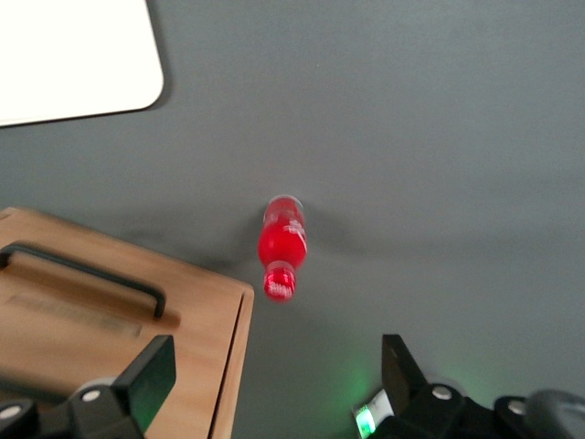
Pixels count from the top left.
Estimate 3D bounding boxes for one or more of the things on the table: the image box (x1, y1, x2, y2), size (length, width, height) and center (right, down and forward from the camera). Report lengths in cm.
1. red bottle: [258, 195, 307, 302]; [4.6, 4.4, 16.7]; [-1.1, 1.9, 37.9] cm

